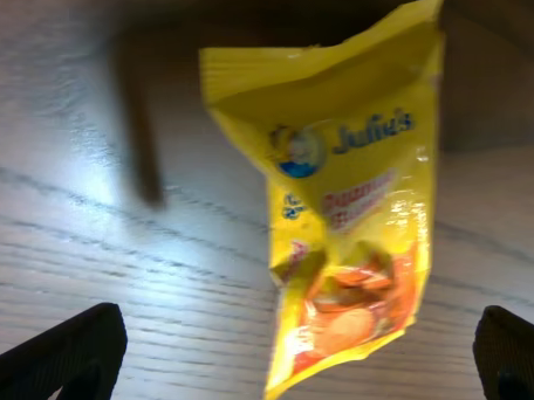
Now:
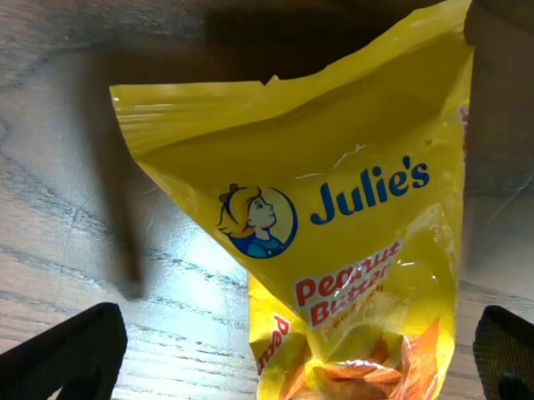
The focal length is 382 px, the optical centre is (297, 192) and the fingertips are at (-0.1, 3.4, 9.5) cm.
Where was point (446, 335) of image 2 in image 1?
[422, 255]
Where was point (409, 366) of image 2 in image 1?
[396, 279]
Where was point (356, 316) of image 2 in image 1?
[360, 231]
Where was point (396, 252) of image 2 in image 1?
[389, 179]
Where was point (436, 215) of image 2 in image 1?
[416, 153]
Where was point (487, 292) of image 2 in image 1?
[451, 229]
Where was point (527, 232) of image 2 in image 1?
[477, 179]
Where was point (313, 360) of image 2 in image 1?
[328, 267]
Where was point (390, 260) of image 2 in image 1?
[386, 185]
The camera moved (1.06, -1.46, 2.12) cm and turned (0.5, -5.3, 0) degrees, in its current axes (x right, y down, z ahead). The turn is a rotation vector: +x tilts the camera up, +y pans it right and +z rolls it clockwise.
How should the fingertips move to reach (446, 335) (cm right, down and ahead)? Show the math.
Match in image 1: (422, 255)
Lens distortion: small
With the camera's turn undone = (422, 255) rotated by (-0.5, 5.3, 0) degrees = (463, 261)
Disparity in y = 261 - 335 = -74 px
Pixels from centre = 261 - 192 = 69 px
Depth = (focal length · move down - pixels from centre · move ahead) / disparity = (382 · (-1.46) - 69 · 2.12) / (-74) = (-557.72 - 146.28) / (-74) = -704 / (-74) = 9.5 cm
Right of the camera = (x - centre x) · depth / focal length = (446 - 297) · 9.5 / 382 = 3.7 cm
Down from the camera = (y - centre y) · depth / focal length = (335 - 192) · 9.5 / 382 = 3.6 cm
From the fingertips = (right, down, depth) - fingertips = (3.7, 3.6, 9.5) - (-0.1, 3.4, 9.5) = (3.8, 0.2, 0.0) cm
Would the fingertips close on that exact spot? maybe
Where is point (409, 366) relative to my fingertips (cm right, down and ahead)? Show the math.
Match in image 1: (396, 279)
Lens distortion: small
With the camera's turn undone = (396, 279) rotated by (-0.5, 5.3, 0) degrees = (435, 285)
Disparity in y = 285 - 366 = -81 px
Pixels from centre = 285 - 192 = 93 px
Depth = (focal length · move down - pixels from centre · move ahead) / disparity = (382 · (-1.46) - 93 · 2.12) / (-81) = (-557.72 - 197.16) / (-81) = -754.88 / (-81) = 9.3 cm
Right of the camera = (x - centre x) · depth / focal length = (409 - 297) · 9.3 / 382 = 2.7 cm
Down from the camera = (y - centre y) · depth / focal length = (366 - 192) · 9.3 / 382 = 4.2 cm
From the fingertips = (right, down, depth) - fingertips = (2.7, 4.2, 9.3) - (-0.1, 3.4, 9.5) = (2.8, 0.8, -0.2) cm
Would the fingertips close on that exact spot? maybe
